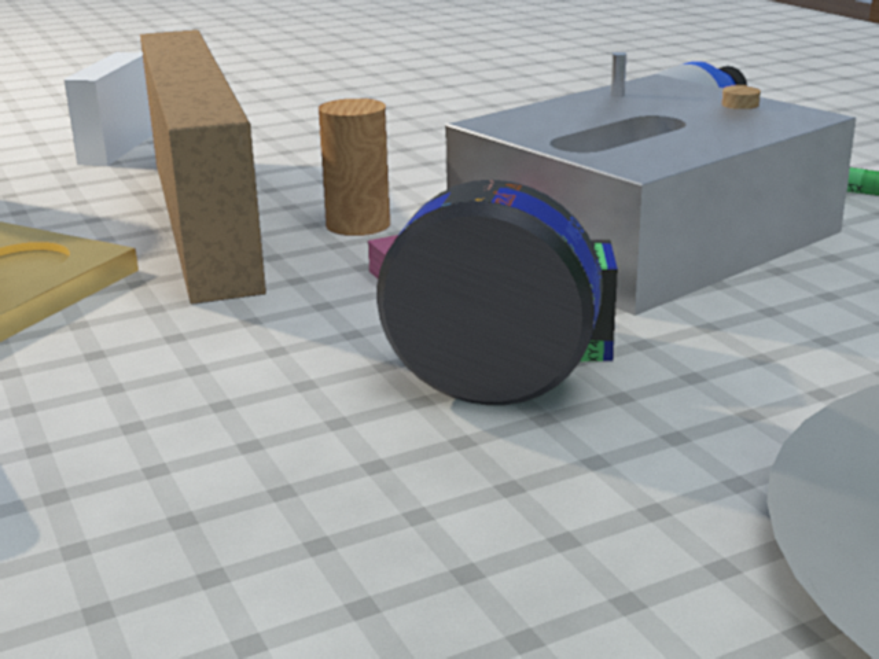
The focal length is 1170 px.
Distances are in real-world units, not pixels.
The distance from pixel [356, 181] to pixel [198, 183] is 11 cm.
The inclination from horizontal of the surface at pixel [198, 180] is 90°.
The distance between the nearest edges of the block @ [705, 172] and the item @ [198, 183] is 11 cm.
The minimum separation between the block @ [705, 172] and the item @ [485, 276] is 7 cm.
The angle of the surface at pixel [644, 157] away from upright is 90°.
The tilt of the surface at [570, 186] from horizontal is 90°.
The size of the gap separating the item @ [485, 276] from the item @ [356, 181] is 16 cm.
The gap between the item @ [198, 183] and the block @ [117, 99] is 3 cm.
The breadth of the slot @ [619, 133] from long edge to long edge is 3 cm.
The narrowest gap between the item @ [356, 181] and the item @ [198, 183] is 5 cm.
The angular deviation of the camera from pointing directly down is 65°.
